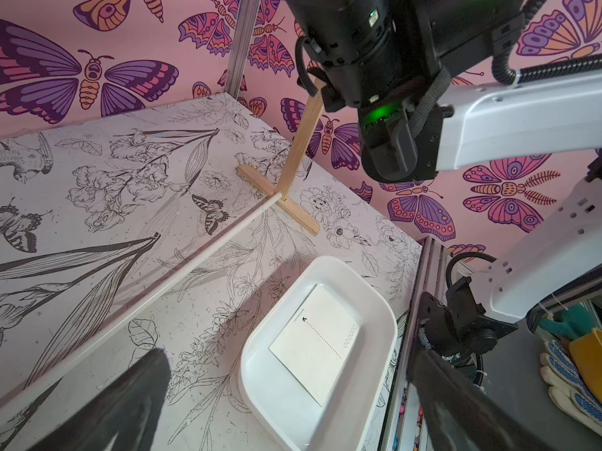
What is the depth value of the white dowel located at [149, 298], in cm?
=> 32.5 centimeters
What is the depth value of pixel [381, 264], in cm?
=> 57.1 centimeters
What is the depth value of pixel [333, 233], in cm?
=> 57.0 centimeters
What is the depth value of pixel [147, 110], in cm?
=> 57.2 centimeters
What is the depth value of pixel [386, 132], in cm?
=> 20.2 centimeters
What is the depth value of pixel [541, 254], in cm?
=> 30.5 centimeters
